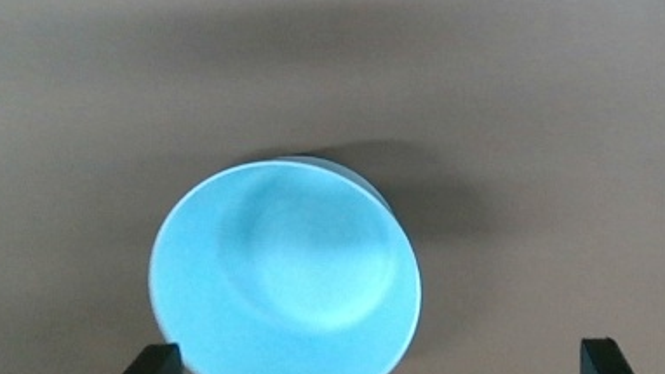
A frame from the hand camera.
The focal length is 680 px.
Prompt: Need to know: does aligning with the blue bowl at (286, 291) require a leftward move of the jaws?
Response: yes

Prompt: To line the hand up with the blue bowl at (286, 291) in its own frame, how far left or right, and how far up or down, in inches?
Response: 2.4 inches to the left, 2.2 inches down

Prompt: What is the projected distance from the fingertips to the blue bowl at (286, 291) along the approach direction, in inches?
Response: 7.2 inches

